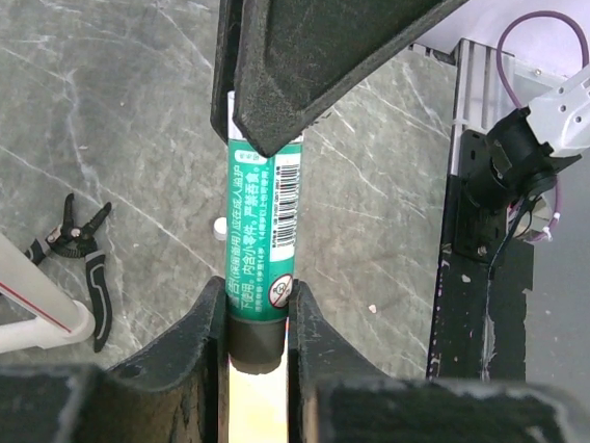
**Question:** What's the straight-line gap from fingertip to the green glue stick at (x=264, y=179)? I need it in cm.
**Answer:** around 5.1 cm

